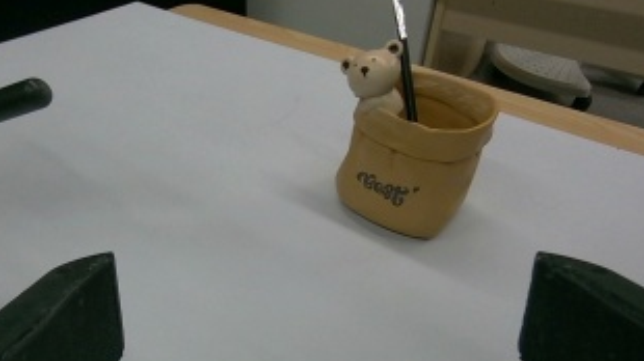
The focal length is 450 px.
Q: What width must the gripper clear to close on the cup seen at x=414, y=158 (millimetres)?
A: About 75 millimetres
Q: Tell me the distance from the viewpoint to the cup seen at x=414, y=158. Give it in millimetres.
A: About 244 millimetres
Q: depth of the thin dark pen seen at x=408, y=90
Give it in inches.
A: About 10.7 inches
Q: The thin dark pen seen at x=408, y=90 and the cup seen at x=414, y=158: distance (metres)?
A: About 0.055 metres
